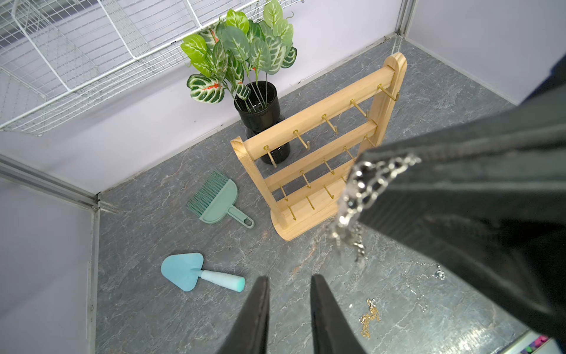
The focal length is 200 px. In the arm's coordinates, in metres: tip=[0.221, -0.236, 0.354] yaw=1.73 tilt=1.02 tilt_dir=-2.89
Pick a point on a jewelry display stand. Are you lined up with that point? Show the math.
Jewelry display stand: pixel (338, 101)
Where the gripper would land, going straight down: (314, 299)
Error right in the picture ≈ 0.056 m
Error up in the picture ≈ 0.193 m
Picture right, in the arm's axes = (cos(yaw), sin(yaw)) = (cos(1.73), sin(1.73)) = (-0.159, 0.987)
Picture up, in the arm's axes = (-sin(yaw), cos(yaw)) = (-0.987, -0.159)
Move = error right × picture right + error up × picture up = 0.056 × (-0.159, 0.987) + 0.193 × (-0.987, -0.159) = (-0.199, 0.025) m
Goal = tip + move = (0.221, -0.236) + (-0.199, 0.025) = (0.022, -0.211) m
Distance to move = √((-0.199)² + 0.025²) = 0.201 m
Lined up (within 0.02 m)? 0.201 ≥ 0.02, so no
